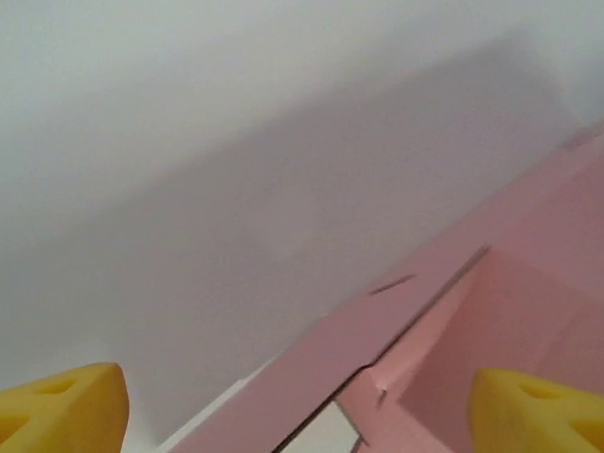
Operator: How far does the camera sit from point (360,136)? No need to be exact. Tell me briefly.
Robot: Around 10 inches.
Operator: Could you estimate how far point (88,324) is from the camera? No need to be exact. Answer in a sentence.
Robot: Its depth is about 7 inches.
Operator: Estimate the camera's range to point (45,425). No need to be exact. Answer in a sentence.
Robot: I'd say 3 inches.
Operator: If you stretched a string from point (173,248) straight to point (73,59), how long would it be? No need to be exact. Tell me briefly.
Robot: Close to 4 inches.
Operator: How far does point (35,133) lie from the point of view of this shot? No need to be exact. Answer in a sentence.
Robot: I'd estimate 7 inches.
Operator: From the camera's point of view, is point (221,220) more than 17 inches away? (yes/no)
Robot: no
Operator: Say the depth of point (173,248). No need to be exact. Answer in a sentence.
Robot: That's 8 inches.
